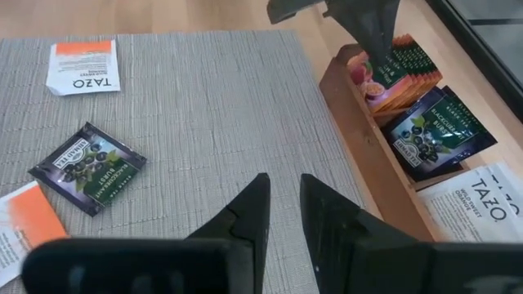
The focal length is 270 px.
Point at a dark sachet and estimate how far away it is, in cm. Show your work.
Position in the image: (90, 167)
Edges: (65, 197), (108, 135)
Span in the image = √((108 − 65)² + (197 − 135)²) = 75 px
Actual span ≈ 6.4 cm
Distance = focal length × actual span ÷ span in the image = 270 × 6.4 ÷ 75 = 23.0 cm
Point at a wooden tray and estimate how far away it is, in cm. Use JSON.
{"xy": [393, 188], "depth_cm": 24.6}
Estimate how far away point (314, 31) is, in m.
0.394
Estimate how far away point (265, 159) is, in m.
0.274
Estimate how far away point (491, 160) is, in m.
0.320
